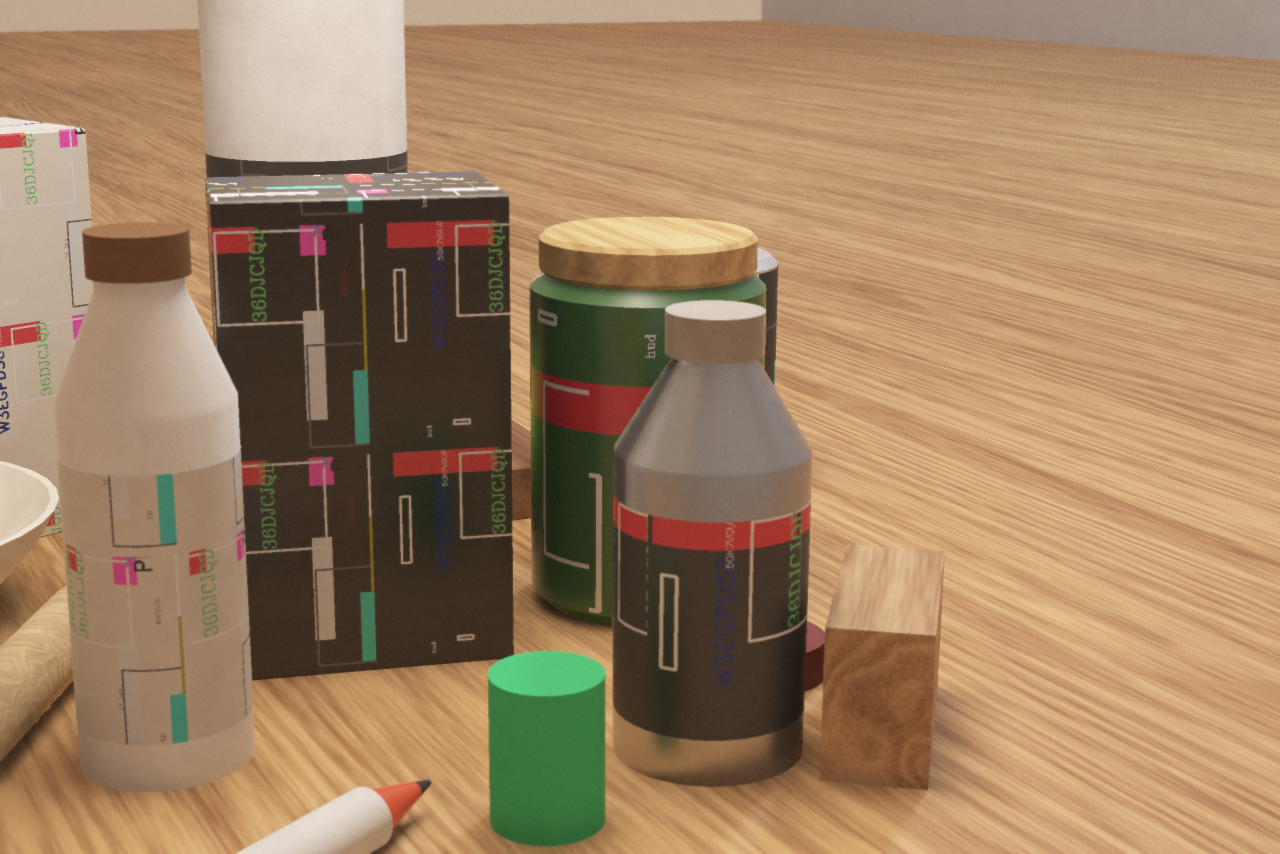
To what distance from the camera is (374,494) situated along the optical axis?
627 millimetres

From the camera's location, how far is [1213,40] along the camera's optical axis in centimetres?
424.2

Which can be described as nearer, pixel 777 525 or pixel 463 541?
pixel 777 525

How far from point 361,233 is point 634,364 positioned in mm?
110

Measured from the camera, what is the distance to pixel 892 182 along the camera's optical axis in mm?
1958

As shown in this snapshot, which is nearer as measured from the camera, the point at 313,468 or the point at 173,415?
the point at 173,415

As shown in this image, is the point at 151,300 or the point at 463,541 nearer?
the point at 151,300

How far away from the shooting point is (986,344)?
1.173 meters

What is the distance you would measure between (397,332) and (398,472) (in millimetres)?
48

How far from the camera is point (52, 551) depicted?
2.510 ft

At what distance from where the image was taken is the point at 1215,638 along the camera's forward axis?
68.0cm

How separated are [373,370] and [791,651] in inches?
6.70

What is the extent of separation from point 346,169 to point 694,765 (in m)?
0.342

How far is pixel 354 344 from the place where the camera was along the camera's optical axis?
2.010 ft

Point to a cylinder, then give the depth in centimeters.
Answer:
(547,747), 51.2 centimeters

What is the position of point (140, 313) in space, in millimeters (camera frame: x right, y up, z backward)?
(-142, 32, -526)

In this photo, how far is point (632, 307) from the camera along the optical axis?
2.126 ft

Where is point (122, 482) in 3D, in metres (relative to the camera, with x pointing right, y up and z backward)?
(-0.147, -0.016, -0.526)
